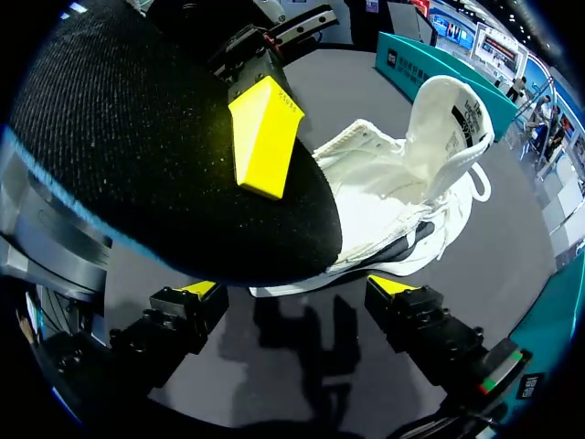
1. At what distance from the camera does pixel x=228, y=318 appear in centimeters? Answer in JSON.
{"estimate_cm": 16.6}
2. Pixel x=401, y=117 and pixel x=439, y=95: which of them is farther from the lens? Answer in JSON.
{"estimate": "pixel x=401, y=117"}
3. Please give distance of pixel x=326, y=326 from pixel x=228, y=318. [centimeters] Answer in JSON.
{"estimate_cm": 9.9}
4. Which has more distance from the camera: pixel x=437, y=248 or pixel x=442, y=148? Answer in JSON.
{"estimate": "pixel x=437, y=248"}
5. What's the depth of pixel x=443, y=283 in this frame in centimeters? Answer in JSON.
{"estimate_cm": 16.6}
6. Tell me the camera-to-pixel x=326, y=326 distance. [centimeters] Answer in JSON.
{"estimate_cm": 16.0}
